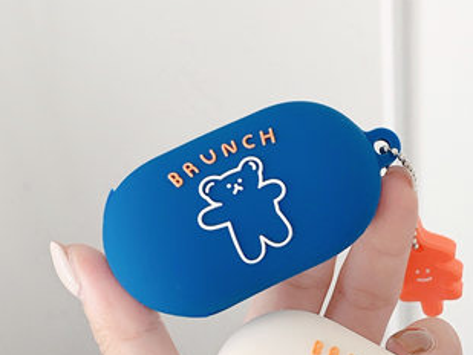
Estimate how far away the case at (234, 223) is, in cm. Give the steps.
Endpoints: (112, 275), (397, 137)
Real span ≈ 8.1 cm
Span in pixels = sqrt((397 - 112)^2 + (275 - 137)^2) = 317 px
Focal length ≈ 1230 px
Distance = focal length * real span / span in pixels = 1230 * 8.1 / 317 = 31.4 cm
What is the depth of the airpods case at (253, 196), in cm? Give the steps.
Endpoints: (111, 271), (396, 134)
Real span ≈ 8.1 cm
Span in pixels = sqrt((396 - 111)^2 + (271 - 134)^2) = 316 px
Distance = focal length * real span / span in pixels = 1230 * 8.1 / 316 = 31.5 cm
